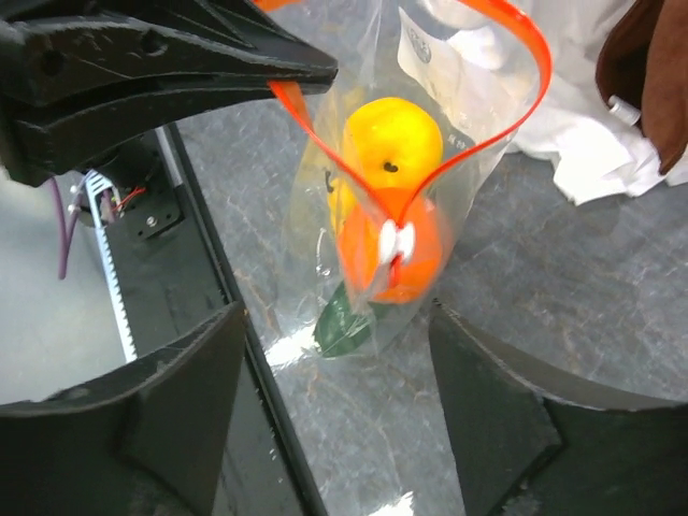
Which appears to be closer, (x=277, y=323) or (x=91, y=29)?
(x=91, y=29)

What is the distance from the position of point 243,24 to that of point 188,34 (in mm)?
37

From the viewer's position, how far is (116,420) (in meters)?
0.064

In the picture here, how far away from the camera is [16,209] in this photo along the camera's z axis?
58.0cm

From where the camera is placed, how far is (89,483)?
0.060m

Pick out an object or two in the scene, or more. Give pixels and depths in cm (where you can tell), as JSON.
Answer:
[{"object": "white slider", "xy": [392, 242], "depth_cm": 14.4}, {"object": "dark green cucumber", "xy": [344, 328]}]

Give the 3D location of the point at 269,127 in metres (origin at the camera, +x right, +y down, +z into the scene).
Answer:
(-0.088, -0.160, 0.510)

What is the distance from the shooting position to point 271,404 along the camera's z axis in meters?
0.404

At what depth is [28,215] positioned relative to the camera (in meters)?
0.570

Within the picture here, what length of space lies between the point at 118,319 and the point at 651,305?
0.529 metres

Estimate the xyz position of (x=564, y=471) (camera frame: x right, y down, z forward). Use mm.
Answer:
(33, 31, 61)

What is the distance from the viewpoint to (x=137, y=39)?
133 mm

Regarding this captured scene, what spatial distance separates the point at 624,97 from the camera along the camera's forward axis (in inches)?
13.79

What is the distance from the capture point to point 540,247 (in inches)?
15.11

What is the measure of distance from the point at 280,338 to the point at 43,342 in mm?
303

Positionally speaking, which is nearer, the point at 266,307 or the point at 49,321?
the point at 266,307

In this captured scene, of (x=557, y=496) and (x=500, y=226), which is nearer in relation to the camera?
(x=557, y=496)

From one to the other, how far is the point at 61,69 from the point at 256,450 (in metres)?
0.357
